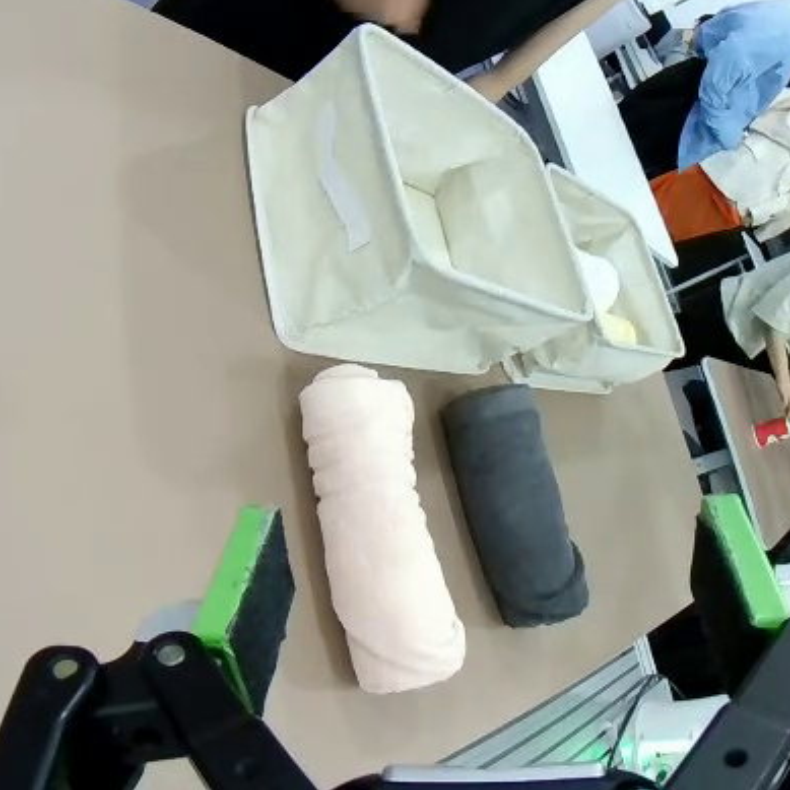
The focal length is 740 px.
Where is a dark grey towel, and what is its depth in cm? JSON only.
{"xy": [514, 498], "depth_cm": 58.4}
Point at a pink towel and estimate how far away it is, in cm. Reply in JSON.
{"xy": [378, 529], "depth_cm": 43.7}
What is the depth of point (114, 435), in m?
0.370
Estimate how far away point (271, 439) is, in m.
0.469
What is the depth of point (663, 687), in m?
1.092
